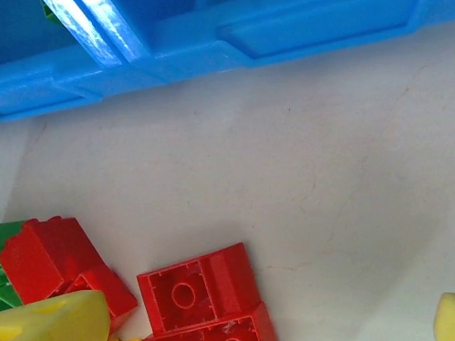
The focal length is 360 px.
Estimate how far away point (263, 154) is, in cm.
18.6
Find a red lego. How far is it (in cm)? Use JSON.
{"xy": [207, 288], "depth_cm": 16.8}
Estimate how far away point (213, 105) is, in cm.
19.4
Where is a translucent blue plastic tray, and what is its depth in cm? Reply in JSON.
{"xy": [146, 24], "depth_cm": 13.6}
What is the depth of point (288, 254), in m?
0.183
